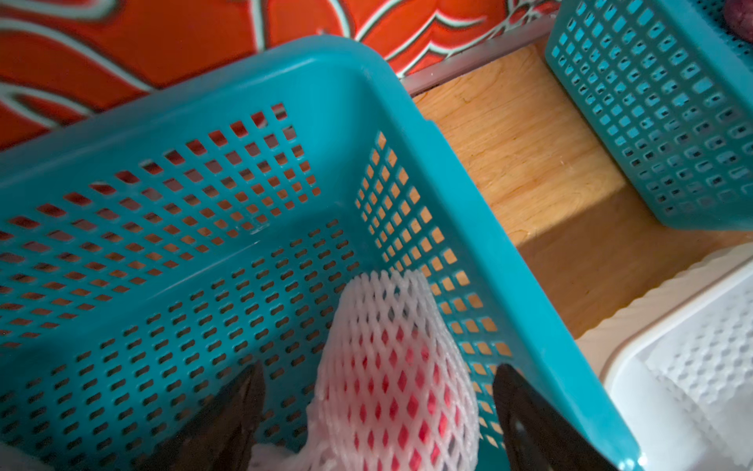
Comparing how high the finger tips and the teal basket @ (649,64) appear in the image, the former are lower.
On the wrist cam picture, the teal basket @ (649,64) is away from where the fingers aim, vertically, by 10 cm up.
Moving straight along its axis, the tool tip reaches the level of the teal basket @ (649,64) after 14 cm.
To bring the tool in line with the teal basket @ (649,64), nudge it right.
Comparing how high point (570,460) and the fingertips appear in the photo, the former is lower.
